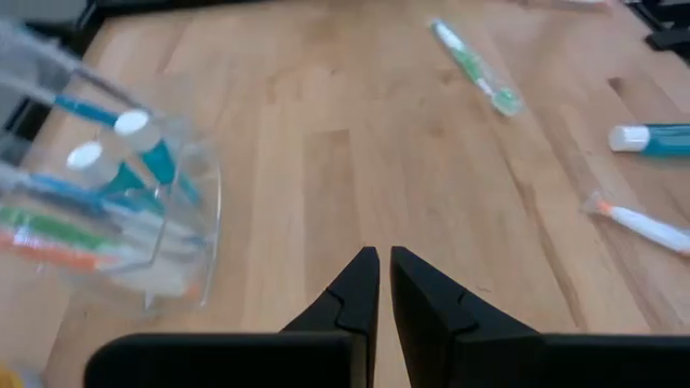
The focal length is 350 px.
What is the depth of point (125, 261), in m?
0.208
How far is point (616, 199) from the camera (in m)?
0.289
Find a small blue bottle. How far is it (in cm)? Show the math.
Location: (650, 139)
Endpoints: (649, 124), (649, 155)
Size in pixels = 155 − 124 = 31 px
Actual size ≈ 2.7 cm
Depth = focal length × actual size ÷ size in pixels = 350 × 2.7 ÷ 31 = 30.5 cm
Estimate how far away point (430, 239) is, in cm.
28.0
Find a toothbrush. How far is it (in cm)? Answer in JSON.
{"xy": [507, 101], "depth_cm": 35.8}
